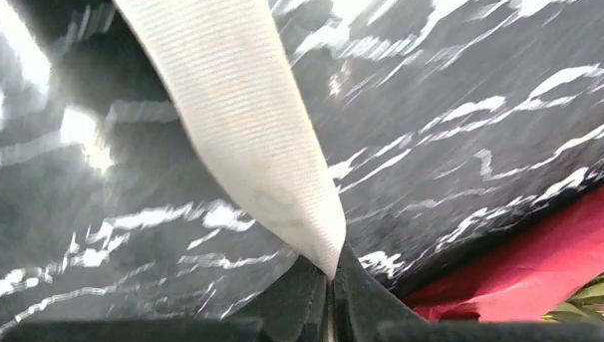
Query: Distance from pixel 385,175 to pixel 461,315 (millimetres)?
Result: 175 millimetres
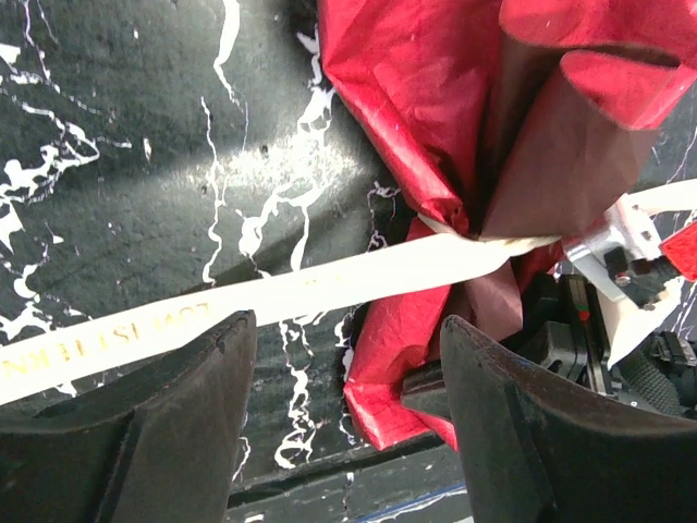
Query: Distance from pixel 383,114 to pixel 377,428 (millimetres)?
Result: 206 millimetres
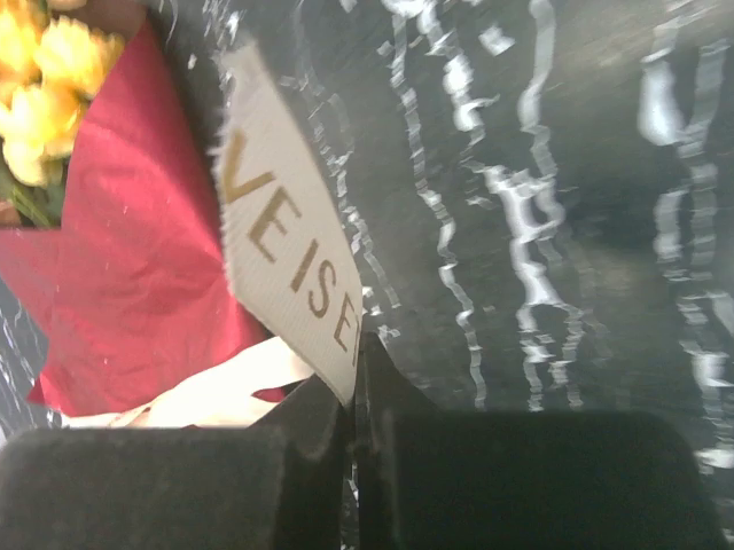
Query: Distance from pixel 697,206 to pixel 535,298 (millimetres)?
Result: 69 millimetres
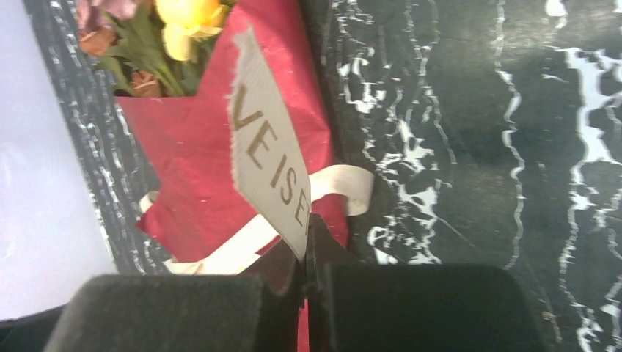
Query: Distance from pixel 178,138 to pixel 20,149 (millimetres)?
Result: 502 millimetres
